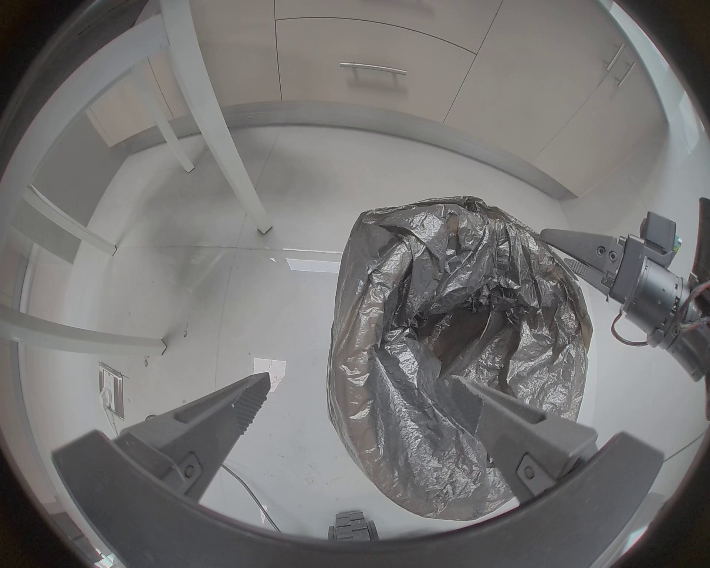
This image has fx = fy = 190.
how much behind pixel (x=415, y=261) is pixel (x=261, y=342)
Around 8 in deeper.
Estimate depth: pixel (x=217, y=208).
Roughly 15 in.
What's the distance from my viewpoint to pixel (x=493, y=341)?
Somewhere near 7 in.
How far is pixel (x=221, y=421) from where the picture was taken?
Roughly 2 in.
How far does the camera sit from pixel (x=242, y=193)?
10 in from the camera.
